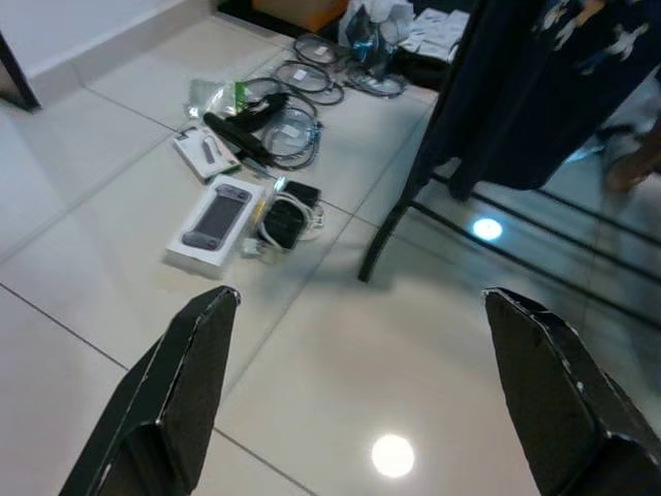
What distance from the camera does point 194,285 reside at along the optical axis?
0.890 meters

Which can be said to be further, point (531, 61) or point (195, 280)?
point (195, 280)

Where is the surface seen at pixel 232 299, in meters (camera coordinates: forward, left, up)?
(0.111, 0.027, -0.014)

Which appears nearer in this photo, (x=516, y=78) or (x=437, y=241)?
(x=516, y=78)

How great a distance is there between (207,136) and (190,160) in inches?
3.84

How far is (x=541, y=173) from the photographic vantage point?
31.10 inches

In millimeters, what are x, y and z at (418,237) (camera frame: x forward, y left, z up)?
(1036, -201, 25)

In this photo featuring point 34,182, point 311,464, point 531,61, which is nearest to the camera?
point 531,61

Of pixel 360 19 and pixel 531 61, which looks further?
pixel 360 19

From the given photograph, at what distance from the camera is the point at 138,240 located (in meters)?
0.931

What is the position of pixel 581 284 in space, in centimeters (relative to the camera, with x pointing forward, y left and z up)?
(98.3, -57.2, -8.7)

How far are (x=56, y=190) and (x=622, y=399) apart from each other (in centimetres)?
117.7

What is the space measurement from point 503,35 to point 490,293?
1.679 feet

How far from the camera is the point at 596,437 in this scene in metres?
0.066

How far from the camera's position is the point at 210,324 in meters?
0.090

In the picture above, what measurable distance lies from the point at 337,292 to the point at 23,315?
62.5 cm

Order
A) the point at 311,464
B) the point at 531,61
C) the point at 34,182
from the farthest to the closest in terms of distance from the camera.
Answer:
the point at 34,182, the point at 311,464, the point at 531,61

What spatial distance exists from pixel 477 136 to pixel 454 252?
0.430 metres

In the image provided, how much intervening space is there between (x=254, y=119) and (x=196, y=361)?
1167 mm

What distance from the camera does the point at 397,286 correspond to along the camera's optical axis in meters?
0.947

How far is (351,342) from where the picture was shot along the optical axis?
86.1 cm

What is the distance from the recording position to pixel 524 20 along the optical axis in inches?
19.64

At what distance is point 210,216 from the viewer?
3.109 ft
